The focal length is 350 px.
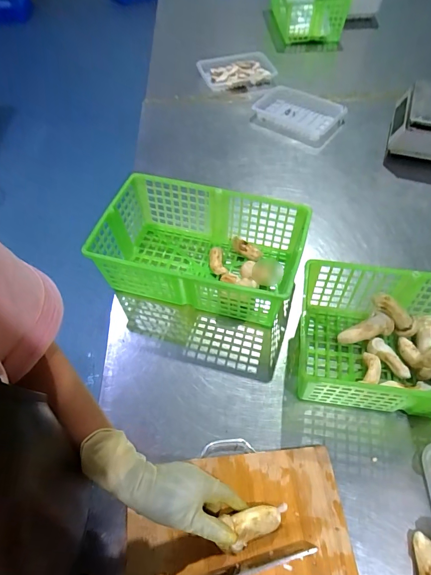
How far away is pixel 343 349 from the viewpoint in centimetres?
57.7

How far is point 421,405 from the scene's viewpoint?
467mm

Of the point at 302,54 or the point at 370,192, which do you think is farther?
the point at 302,54

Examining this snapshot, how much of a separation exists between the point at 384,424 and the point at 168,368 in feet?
1.145

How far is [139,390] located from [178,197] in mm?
367

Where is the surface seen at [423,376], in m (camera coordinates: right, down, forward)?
(0.326, 0.142, 0.524)

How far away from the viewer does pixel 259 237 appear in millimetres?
718

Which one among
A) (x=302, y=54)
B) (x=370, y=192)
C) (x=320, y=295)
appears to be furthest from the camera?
(x=302, y=54)

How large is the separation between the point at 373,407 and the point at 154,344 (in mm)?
359

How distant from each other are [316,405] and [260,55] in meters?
1.049

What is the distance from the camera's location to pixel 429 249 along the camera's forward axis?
0.733 metres

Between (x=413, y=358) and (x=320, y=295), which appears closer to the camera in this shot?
(x=413, y=358)

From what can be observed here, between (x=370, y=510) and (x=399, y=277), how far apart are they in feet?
1.147

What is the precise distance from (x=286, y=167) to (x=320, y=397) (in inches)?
23.02

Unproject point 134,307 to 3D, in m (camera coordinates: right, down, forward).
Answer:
(-0.145, 0.043, 0.637)

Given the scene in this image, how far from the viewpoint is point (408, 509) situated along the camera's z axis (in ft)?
1.372

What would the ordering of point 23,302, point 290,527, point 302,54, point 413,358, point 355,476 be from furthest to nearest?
point 302,54
point 413,358
point 355,476
point 290,527
point 23,302

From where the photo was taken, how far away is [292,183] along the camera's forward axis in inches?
33.03

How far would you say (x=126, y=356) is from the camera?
1.873ft

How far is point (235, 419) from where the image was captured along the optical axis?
1.639 feet

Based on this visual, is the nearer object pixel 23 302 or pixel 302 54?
pixel 23 302

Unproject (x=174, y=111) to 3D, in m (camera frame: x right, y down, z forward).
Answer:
(-0.103, -0.430, 1.014)

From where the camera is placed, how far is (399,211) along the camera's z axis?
2.634 ft
